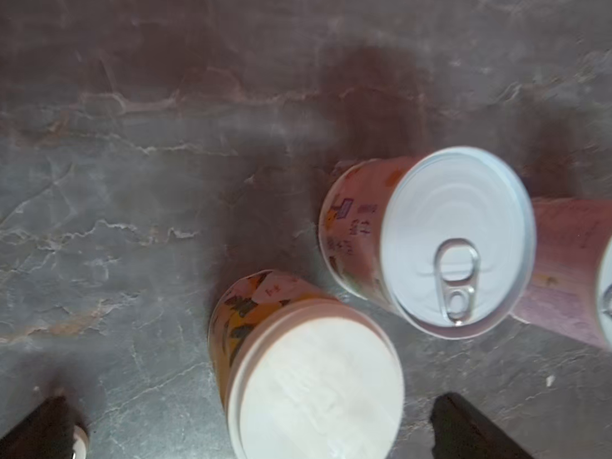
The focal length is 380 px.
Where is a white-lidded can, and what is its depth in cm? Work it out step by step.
Pixel: (428, 237)
Opposite edges: (389, 309), (475, 148)
Size in pixels = √((475 - 389)² + (309 - 148)²) = 183 px
Actual size ≈ 7.2 cm
Distance = focal length × actual size / size in pixels = 380 × 7.2 / 183 = 15.0 cm
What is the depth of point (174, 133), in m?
0.190
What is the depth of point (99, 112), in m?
0.182
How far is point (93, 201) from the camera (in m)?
0.182
